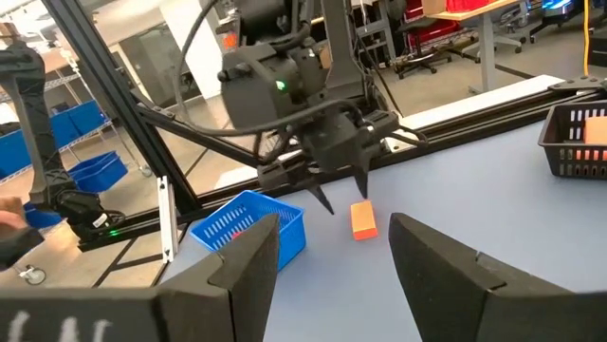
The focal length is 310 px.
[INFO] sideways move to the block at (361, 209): Right by 7 centimetres.
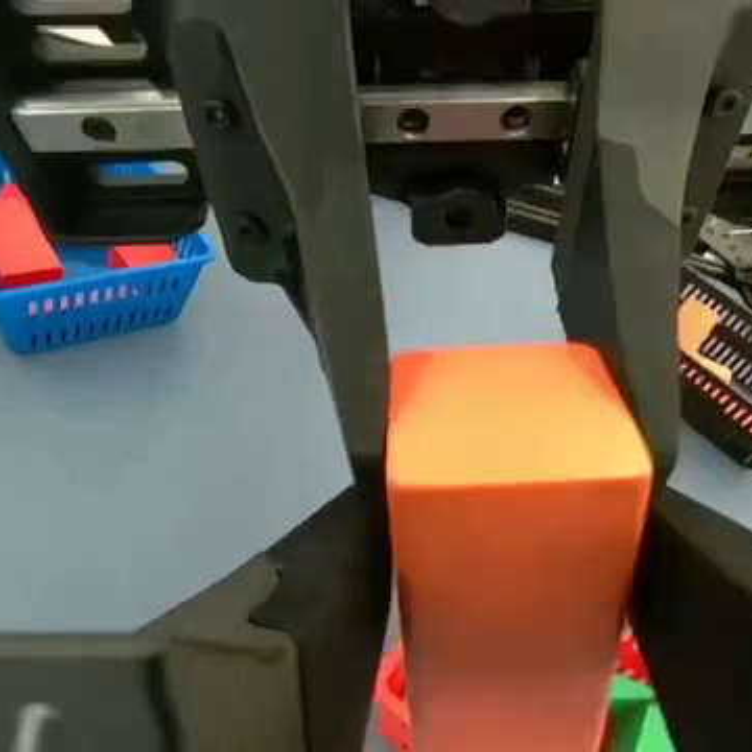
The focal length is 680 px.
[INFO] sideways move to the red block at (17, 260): Left by 22 centimetres.
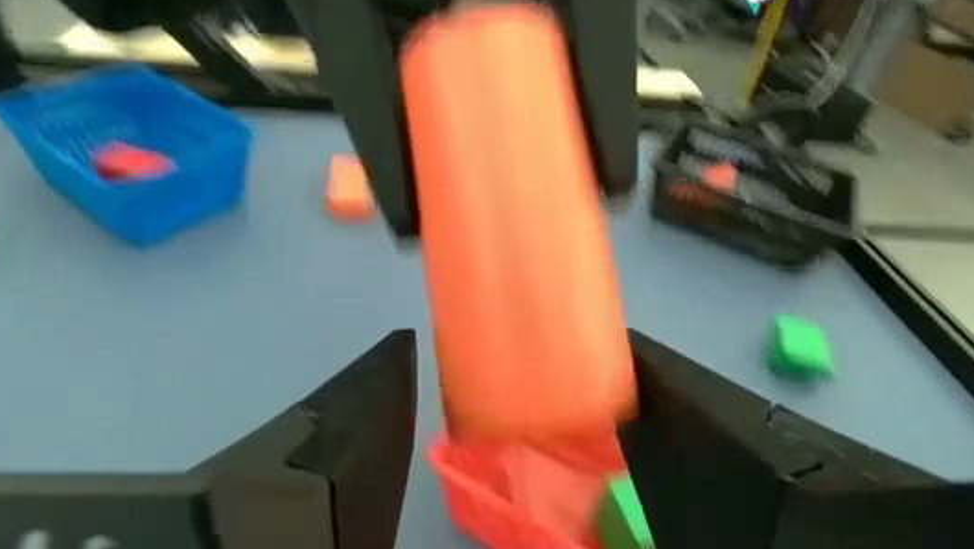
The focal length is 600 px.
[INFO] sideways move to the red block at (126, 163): Left by 25 centimetres.
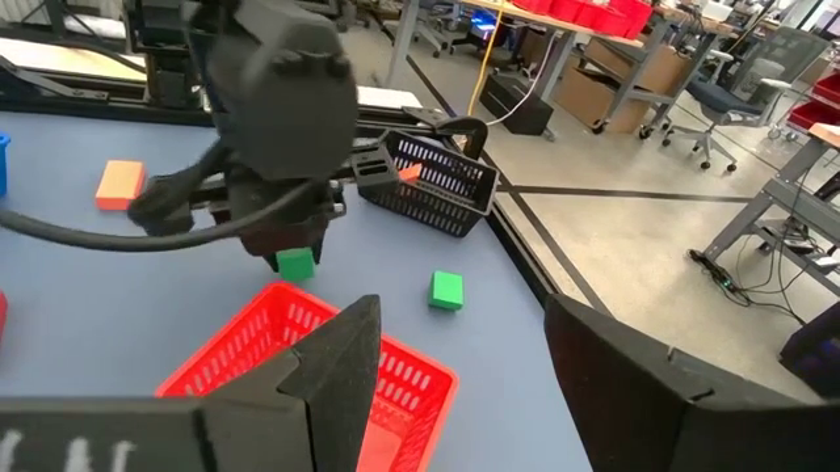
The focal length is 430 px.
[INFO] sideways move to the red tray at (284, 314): Left by 11 centimetres.
